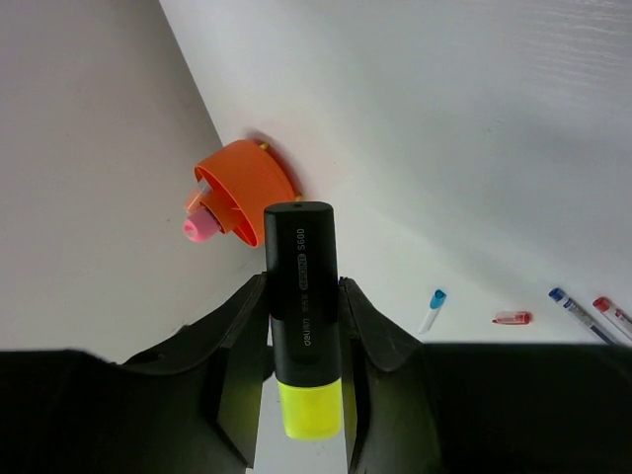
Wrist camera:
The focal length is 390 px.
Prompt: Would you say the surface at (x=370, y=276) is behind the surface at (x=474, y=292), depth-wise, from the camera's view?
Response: yep

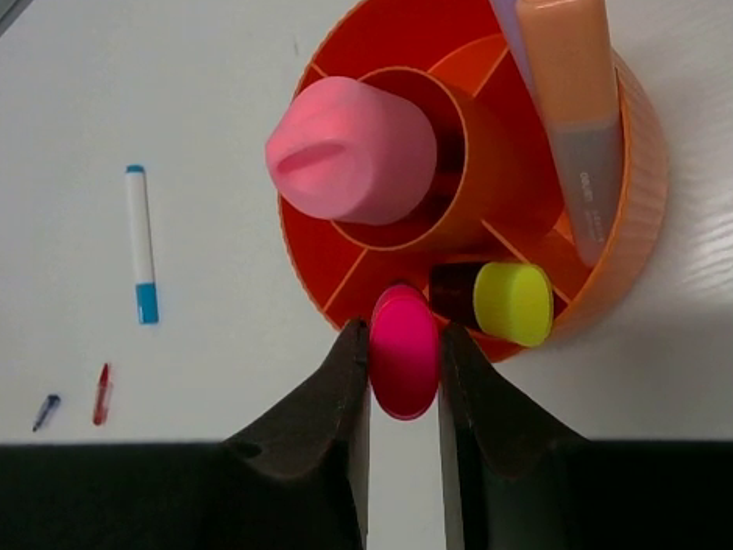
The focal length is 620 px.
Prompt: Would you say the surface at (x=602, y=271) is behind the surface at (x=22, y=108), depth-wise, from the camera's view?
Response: nope

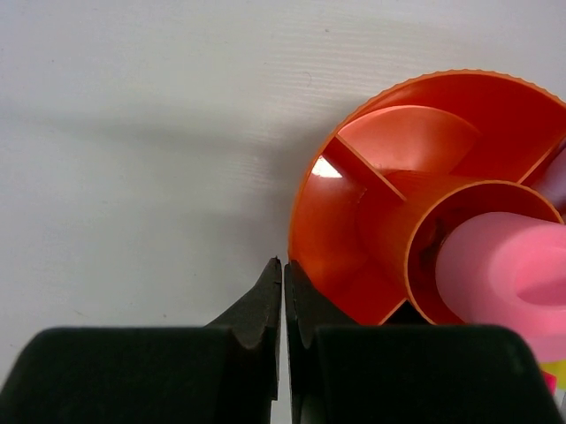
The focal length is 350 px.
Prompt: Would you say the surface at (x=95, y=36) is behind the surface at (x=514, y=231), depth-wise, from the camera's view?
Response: yep

